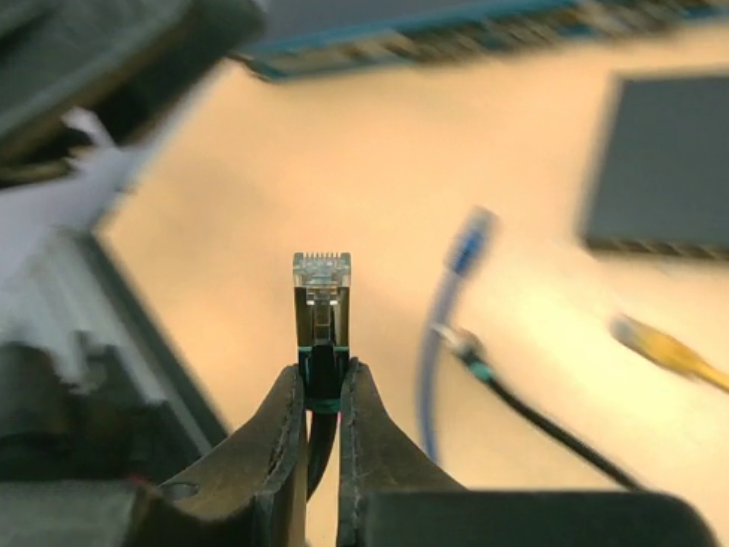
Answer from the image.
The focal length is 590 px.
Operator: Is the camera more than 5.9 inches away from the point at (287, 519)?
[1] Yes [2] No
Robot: 2
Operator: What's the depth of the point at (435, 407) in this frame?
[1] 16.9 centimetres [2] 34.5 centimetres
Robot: 2
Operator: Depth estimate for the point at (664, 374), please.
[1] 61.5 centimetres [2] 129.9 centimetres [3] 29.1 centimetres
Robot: 3
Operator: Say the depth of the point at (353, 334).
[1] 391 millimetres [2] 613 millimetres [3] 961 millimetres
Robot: 1
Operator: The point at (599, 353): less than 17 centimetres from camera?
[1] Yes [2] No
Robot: 2
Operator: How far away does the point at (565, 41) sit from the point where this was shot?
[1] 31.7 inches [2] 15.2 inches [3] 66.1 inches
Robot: 2
